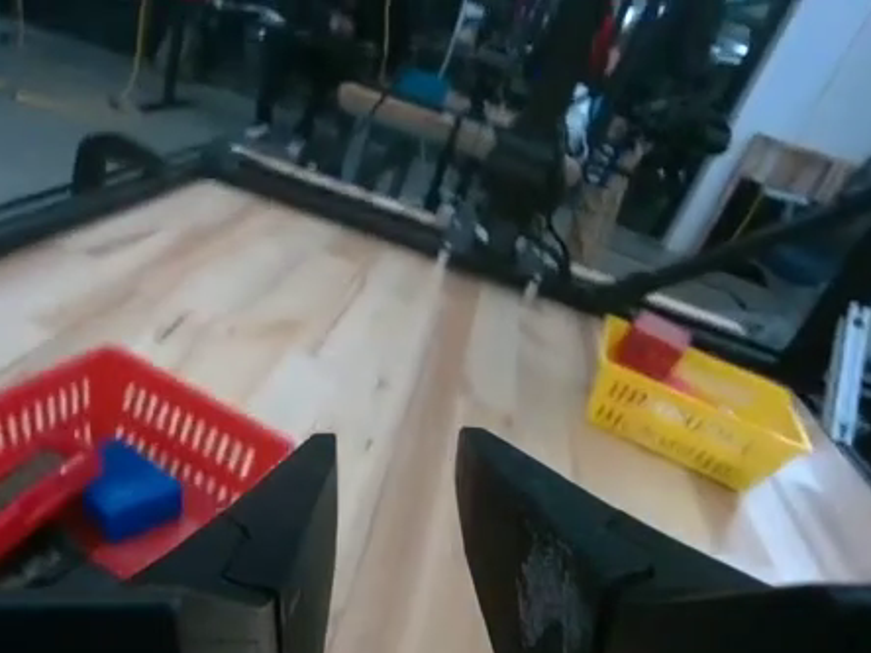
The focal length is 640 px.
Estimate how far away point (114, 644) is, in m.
0.035
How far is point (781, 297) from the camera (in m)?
3.576
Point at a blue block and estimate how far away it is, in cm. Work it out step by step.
Pixel: (132, 487)
Opposite edges: (100, 532), (153, 462)
Apparent span = sqrt((153 - 100)^2 + (532 - 462)^2) = 88 px
Actual span ≈ 3.8 cm
Distance = focal length * actual span / apparent span = 640 * 3.8 / 88 = 27.6 cm
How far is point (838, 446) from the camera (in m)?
0.603
